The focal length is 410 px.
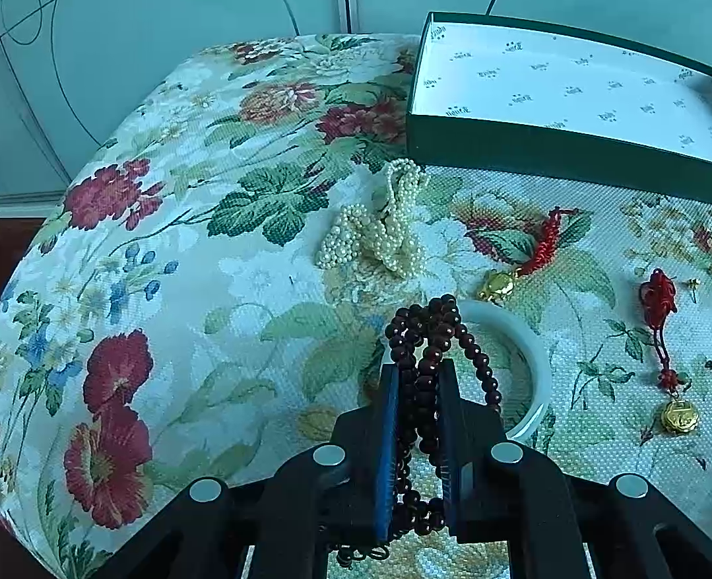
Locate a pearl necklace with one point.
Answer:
[381, 230]

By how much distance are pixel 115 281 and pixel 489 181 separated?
0.768 ft

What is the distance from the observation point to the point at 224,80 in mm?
346

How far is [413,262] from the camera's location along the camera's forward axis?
0.610 feet

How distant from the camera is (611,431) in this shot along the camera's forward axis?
0.135 m

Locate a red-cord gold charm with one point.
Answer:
(545, 247)

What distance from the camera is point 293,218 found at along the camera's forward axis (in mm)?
223

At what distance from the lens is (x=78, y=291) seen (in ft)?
0.711

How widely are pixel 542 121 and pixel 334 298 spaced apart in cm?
20.0

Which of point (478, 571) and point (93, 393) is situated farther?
point (93, 393)

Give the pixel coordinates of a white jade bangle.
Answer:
[530,356]

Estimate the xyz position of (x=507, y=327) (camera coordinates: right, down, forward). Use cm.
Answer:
(6.6, 1.7, 16.8)

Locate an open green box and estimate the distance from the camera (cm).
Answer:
[579,98], 27.0 cm

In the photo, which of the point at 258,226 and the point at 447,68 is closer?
the point at 258,226

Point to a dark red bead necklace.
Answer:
[424, 336]

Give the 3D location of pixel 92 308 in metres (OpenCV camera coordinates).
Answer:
(-0.161, 0.013, 0.207)

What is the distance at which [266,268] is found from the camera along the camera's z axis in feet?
0.673

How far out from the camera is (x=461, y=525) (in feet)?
0.197

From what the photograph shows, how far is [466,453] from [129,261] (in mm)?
228

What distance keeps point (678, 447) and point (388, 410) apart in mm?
139

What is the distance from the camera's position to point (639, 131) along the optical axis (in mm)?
242

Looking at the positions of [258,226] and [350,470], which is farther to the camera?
[258,226]
